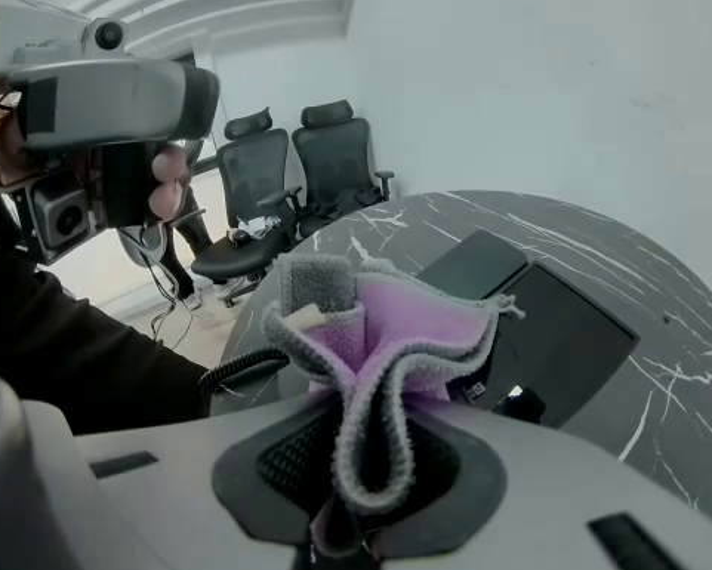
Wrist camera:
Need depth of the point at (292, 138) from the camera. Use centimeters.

128.6 cm

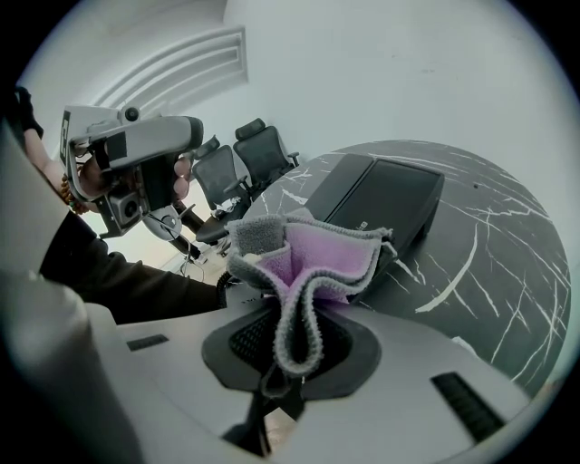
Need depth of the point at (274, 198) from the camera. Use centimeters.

38.4 cm

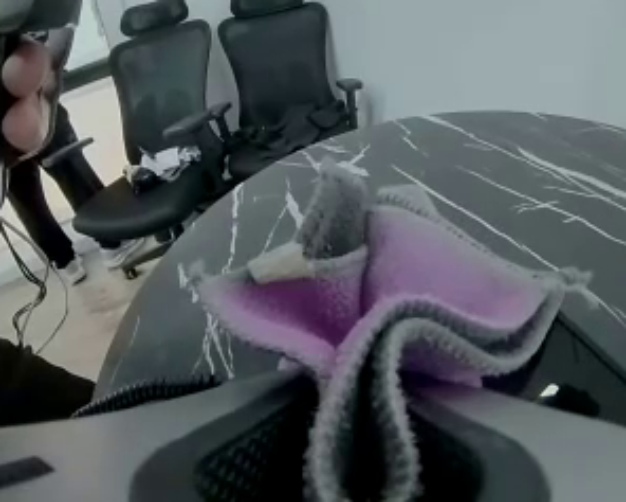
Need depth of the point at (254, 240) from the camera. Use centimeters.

32.8 cm

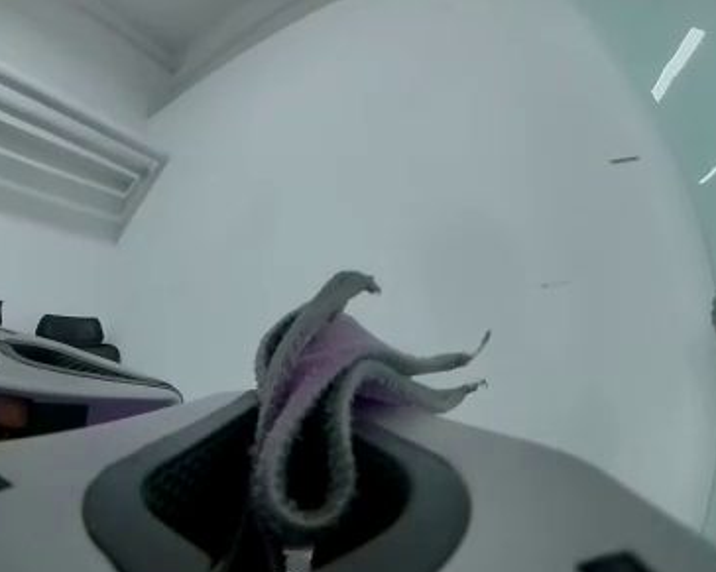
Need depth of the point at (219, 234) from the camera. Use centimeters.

106.0 cm

